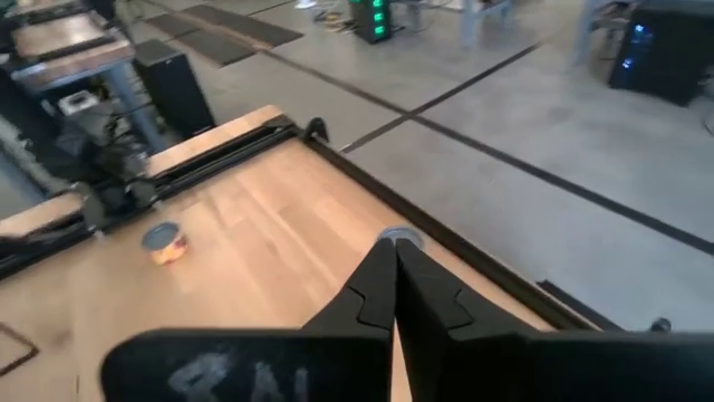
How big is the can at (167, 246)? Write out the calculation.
Actual span: about 6.7 cm
Edges: (154, 226), (176, 259)
Span in the image = sqrt((176 - 154)^2 + (259 - 226)^2) = 40 px
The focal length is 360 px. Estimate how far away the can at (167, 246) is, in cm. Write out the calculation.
Depth = focal length * actual span / span in the image = 360 * 6.7 / 40 = 60.3 cm
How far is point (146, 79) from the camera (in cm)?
246.4
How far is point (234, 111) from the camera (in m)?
2.93
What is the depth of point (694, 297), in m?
1.32
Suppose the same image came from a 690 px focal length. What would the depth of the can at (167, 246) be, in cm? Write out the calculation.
Depth = focal length * actual span / span in the image = 690 * 6.7 / 40 = 115.6 cm
